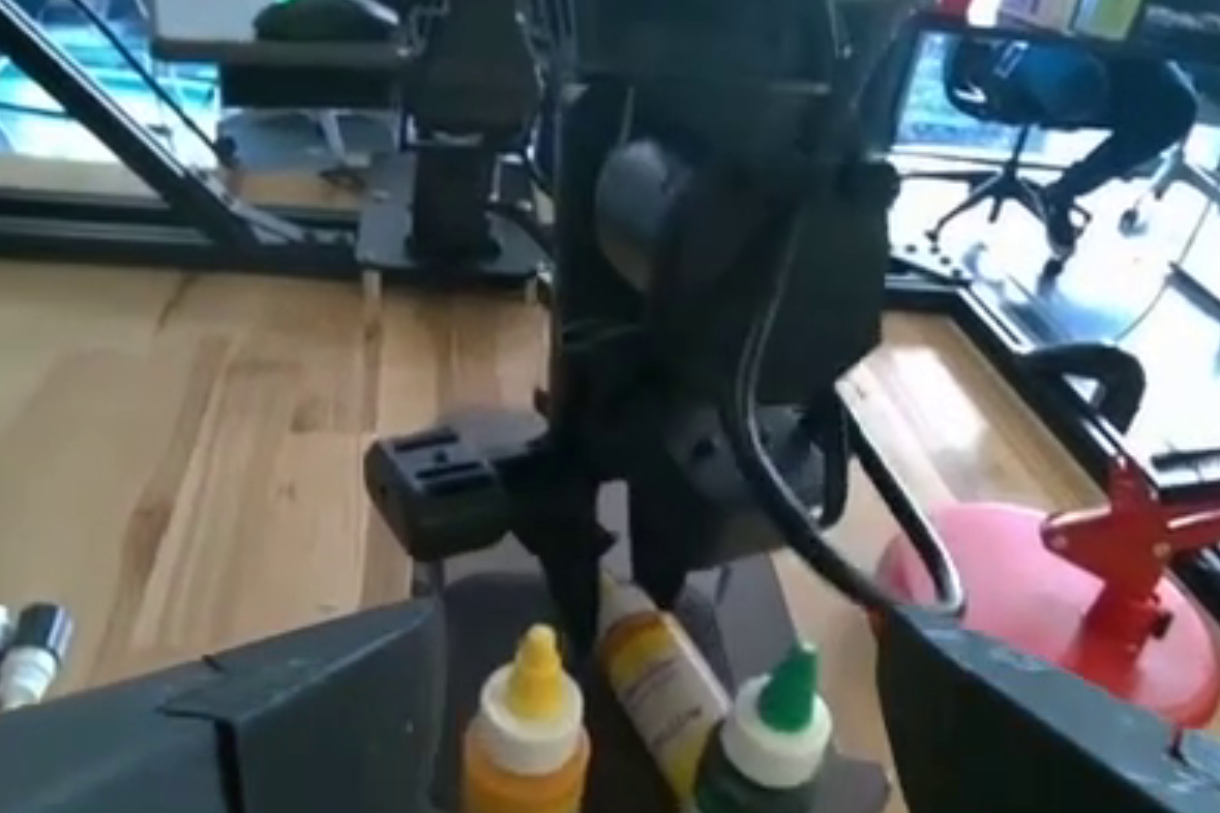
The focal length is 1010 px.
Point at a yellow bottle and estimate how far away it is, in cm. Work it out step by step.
Position in the image: (523, 733)
Edge pixels: (470, 726), (582, 726)
Size in pixels = 582 - 470 = 112 px
Actual size ~ 3.0 cm
Distance = focal length * actual size / size in pixels = 1010 * 3.0 / 112 = 27.1 cm
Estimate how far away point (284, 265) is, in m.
0.656
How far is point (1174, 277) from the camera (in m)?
3.174
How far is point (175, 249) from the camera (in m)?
0.644
